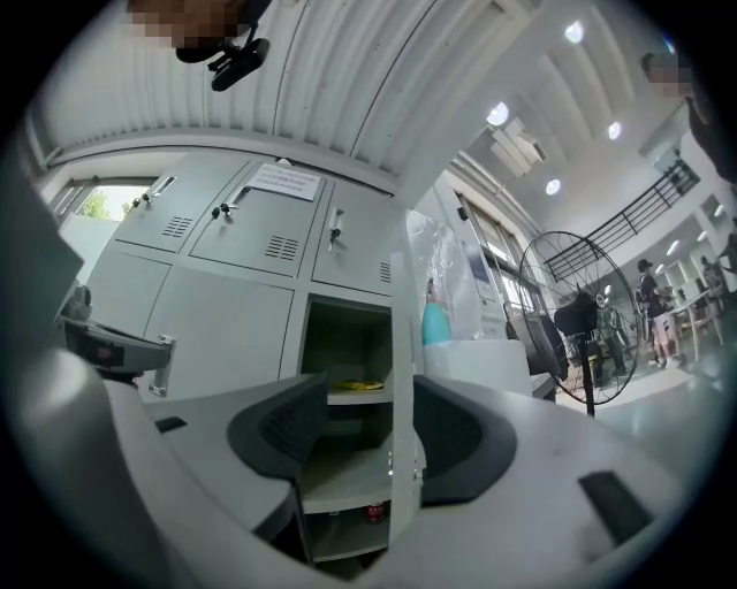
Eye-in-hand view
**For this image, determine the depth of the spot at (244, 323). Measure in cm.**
It's roughly 28.3 cm from the lens.

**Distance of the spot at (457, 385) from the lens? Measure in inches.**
I'd estimate 2.8 in.

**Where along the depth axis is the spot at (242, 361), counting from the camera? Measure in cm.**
Maybe 25.5 cm.

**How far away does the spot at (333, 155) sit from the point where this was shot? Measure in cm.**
Estimated at 127.9 cm.

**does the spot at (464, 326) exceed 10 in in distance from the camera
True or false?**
true

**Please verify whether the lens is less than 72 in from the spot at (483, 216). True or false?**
false

